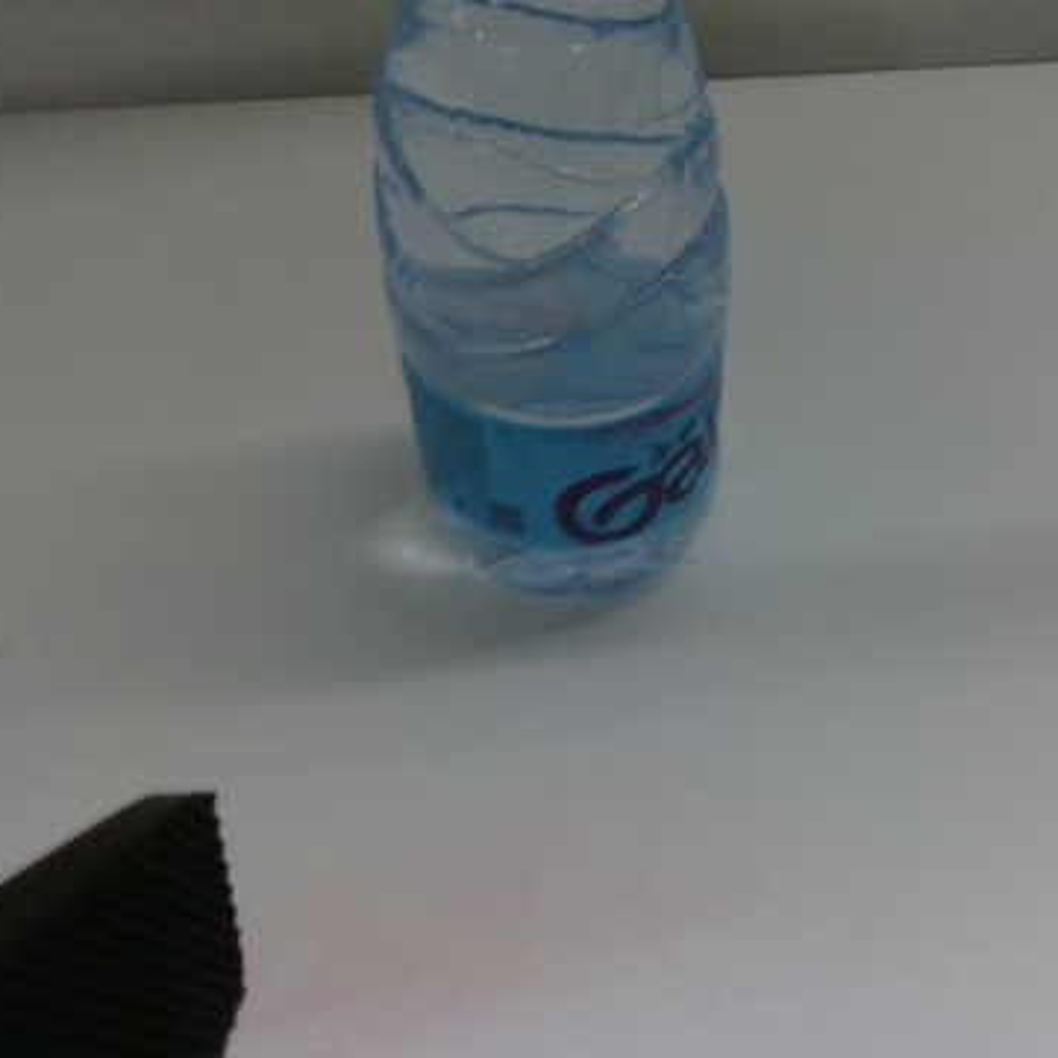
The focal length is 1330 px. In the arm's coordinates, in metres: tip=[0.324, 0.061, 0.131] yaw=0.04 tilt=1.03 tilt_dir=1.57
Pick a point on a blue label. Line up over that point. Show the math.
Blue label: pixel (559, 486)
Going straight down, the gripper lands: below the image
Error right in the image: about -0.035 m
Error up in the image: about 0.123 m
Image right, in the arm's axes = (cos(yaw), sin(yaw)) = (cos(0.04), sin(0.04)) = (0.999, 0.040)
Image up, in the arm's axes = (-sin(yaw), cos(yaw)) = (-0.040, 0.999)
Move = error right * image right + error up * image up = -0.035 * (0.999, 0.040) + 0.123 * (-0.040, 0.999) = (-0.040, 0.121) m
Goal = tip + move = (0.324, 0.061) + (-0.040, 0.121) = (0.284, 0.182) m
Length of the move = sqrt((-0.040)^2 + 0.121^2) = 0.127 m
Already lined up (within 0.02 m)? 0.127 >= 0.02, so no
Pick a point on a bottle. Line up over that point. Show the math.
Bottle: pixel (527, 333)
Going straight down, the gripper lands: below the image
Error right in the image: about -0.040 m
Error up in the image: about 0.126 m
Image right, in the arm's axes = (cos(yaw), sin(yaw)) = (cos(0.04), sin(0.04)) = (0.999, 0.040)
Image up, in the arm's axes = (-sin(yaw), cos(yaw)) = (-0.040, 0.999)
Move = error right * image right + error up * image up = -0.040 * (0.999, 0.040) + 0.126 * (-0.040, 0.999) = (-0.045, 0.124) m
Goal = tip + move = (0.324, 0.061) + (-0.045, 0.124) = (0.279, 0.185) m
Length of the move = sqrt((-0.045)^2 + 0.124^2) = 0.132 m
Already lined up (within 0.02 m)? 0.132 >= 0.02, so no
